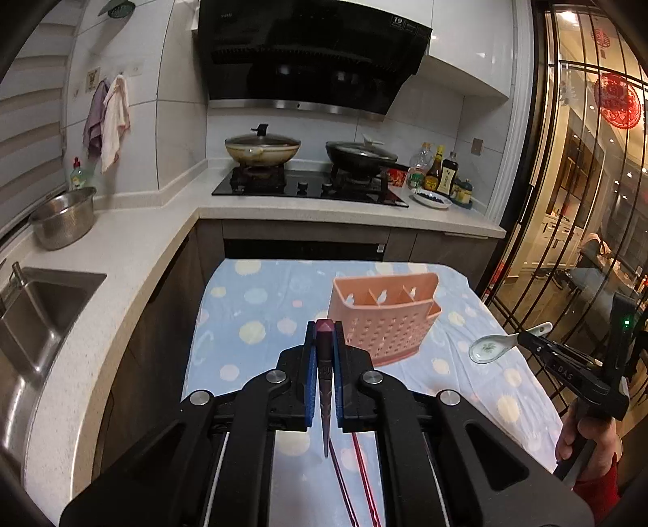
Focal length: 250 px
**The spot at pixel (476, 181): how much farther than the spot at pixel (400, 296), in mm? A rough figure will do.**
The spot at pixel (476, 181) is 757 mm farther back.

